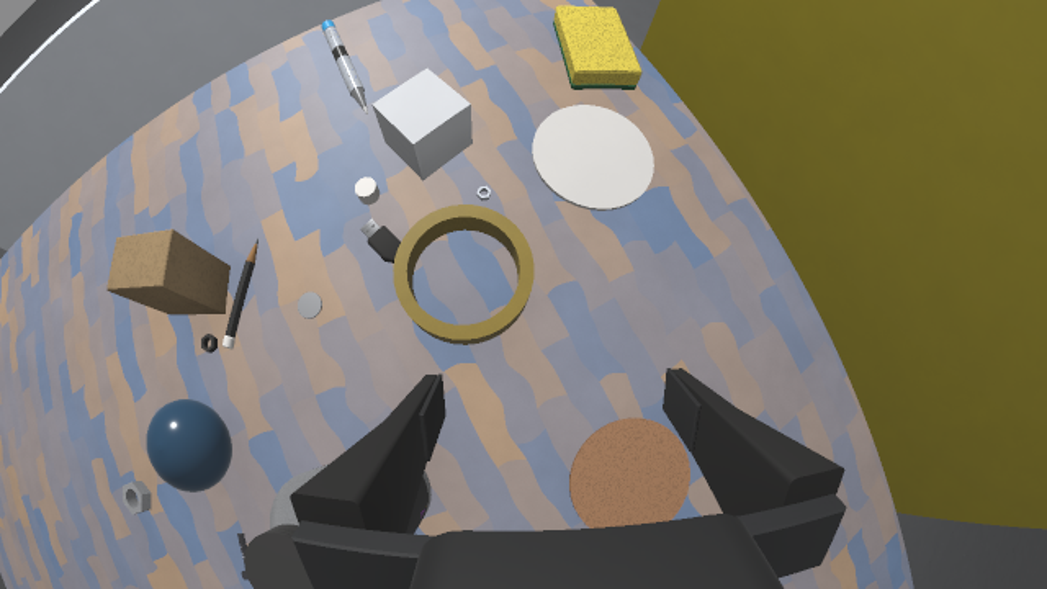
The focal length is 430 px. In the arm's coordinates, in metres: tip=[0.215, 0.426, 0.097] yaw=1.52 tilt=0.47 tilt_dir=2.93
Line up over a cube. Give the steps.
Cube: pixel (424, 123)
Where the gripper would land: (522, 399)
Error right in the picture ≈ -0.070 m
Error up in the picture ≈ 0.184 m
Picture right, in the arm's axes = (cos(yaw), sin(yaw)) = (cos(1.52), sin(1.52)) = (0.051, 0.999)
Picture up, in the arm's axes = (-sin(yaw), cos(yaw)) = (-0.999, 0.051)
Move = error right · picture right + error up · picture up = -0.070 · (0.051, 0.999) + 0.184 · (-0.999, 0.051) = (-0.187, -0.061) m
Goal = tip + move = (0.215, 0.426) + (-0.187, -0.061) = (0.028, 0.365) m
Length of the move = √((-0.187)² + (-0.061)²) = 0.197 m
Lined up before the move (within 0.02 m)? 0.197 ≥ 0.02, so no
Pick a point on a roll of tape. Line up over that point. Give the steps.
Roll of tape: pixel (452, 224)
Where the gripper would land: (522, 399)
Error right in the picture ≈ -0.050 m
Error up in the picture ≈ 0.122 m
Picture right, in the arm's axes = (cos(yaw), sin(yaw)) = (cos(1.52), sin(1.52)) = (0.051, 0.999)
Picture up, in the arm's axes = (-sin(yaw), cos(yaw)) = (-0.999, 0.051)
Move = error right · picture right + error up · picture up = -0.050 · (0.051, 0.999) + 0.122 · (-0.999, 0.051) = (-0.124, -0.044) m
Goal = tip + move = (0.215, 0.426) + (-0.124, -0.044) = (0.091, 0.382) m
Length of the move = √((-0.124)² + (-0.044)²) = 0.132 m
Lined up before the move (within 0.02 m)? 0.132 ≥ 0.02, so no
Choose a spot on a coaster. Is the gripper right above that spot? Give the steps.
Coaster: pixel (629, 475)
Where the gripper would land: (522, 399)
Error right in the picture ≈ 0.073 m
Error up in the picture ≈ -0.056 m
Picture right, in the arm's axes = (cos(yaw), sin(yaw)) = (cos(1.52), sin(1.52)) = (0.051, 0.999)
Picture up, in the arm's axes = (-sin(yaw), cos(yaw)) = (-0.999, 0.051)
Move = error right · picture right + error up · picture up = 0.073 · (0.051, 0.999) + (-0.056) · (-0.999, 0.051) = (0.060, 0.070) m
Goal = tip + move = (0.215, 0.426) + (0.060, 0.070) = (0.275, 0.496) m
Length of the move = √(0.060² + 0.070²) = 0.092 m
Lined up (within 0.02 m)? 0.092 ≥ 0.02, so no
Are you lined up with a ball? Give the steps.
Ball: pixel (188, 445)
Where the gripper would land: (522, 399)
Error right in the picture ≈ -0.218 m
Error up in the picture ≈ -0.042 m
Picture right, in the arm's axes = (cos(yaw), sin(yaw)) = (cos(1.52), sin(1.52)) = (0.051, 0.999)
Picture up, in the arm's axes = (-sin(yaw), cos(yaw)) = (-0.999, 0.051)
Move = error right · picture right + error up · picture up = -0.218 · (0.051, 0.999) + (-0.042) · (-0.999, 0.051) = (0.031, -0.220) m
Goal = tip + move = (0.215, 0.426) + (0.031, -0.220) = (0.246, 0.206) m
Length of the move = √(0.031² + (-0.220)²) = 0.222 m
Lined up (within 0.02 m)? 0.222 ≥ 0.02, so no
